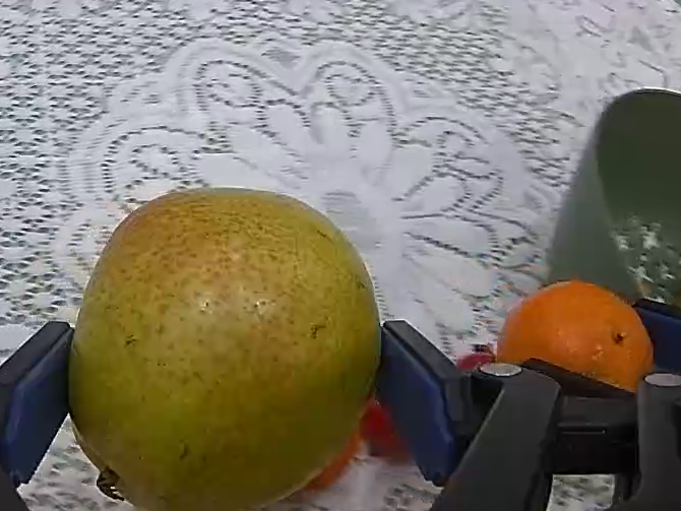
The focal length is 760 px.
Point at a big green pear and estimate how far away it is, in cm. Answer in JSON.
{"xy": [225, 353], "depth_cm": 11.8}
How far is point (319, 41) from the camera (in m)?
0.439
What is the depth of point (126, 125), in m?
0.359
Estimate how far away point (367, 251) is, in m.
0.340
